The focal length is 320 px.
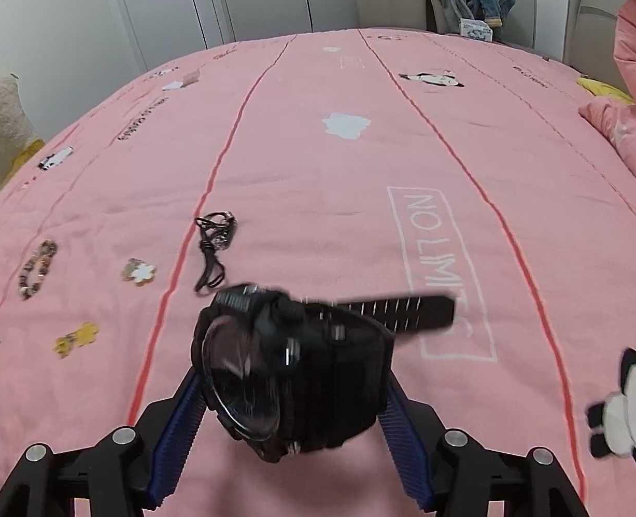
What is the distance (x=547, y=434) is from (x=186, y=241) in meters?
0.277

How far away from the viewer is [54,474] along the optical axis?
4.3 cm

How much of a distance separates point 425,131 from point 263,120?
20.8 centimetres

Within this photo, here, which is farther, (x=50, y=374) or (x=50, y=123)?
(x=50, y=123)

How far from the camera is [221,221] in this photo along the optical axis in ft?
0.800

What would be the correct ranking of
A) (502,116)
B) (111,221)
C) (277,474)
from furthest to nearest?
(502,116) > (111,221) > (277,474)

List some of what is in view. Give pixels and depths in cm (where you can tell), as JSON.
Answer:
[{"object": "black wristwatch", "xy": [282, 376], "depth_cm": 7.7}, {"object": "pink bedspread", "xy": [339, 195], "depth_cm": 25.8}, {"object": "cream plush toy", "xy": [2, 112]}]

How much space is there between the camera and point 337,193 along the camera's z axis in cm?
26.1

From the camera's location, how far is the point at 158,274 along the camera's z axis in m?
0.215

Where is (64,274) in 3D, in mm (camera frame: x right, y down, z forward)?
(-238, 7, 230)

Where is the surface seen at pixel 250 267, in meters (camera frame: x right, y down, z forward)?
(-0.045, 0.006, 0.210)

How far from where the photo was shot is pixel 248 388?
0.088 m

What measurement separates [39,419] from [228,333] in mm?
187

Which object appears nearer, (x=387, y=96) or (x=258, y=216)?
(x=258, y=216)

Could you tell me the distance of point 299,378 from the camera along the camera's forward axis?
7.7 centimetres

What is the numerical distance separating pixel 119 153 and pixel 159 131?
0.073 m

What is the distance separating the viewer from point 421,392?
5.59 inches

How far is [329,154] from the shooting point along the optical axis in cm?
30.8
